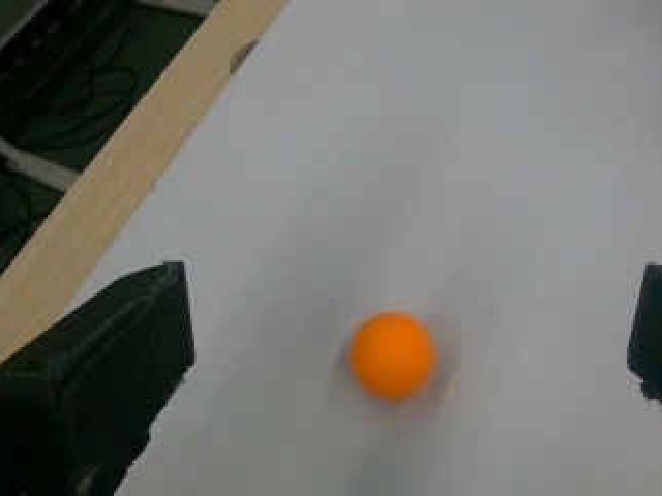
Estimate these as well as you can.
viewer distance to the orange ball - 8.1 in
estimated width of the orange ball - 1.5 in
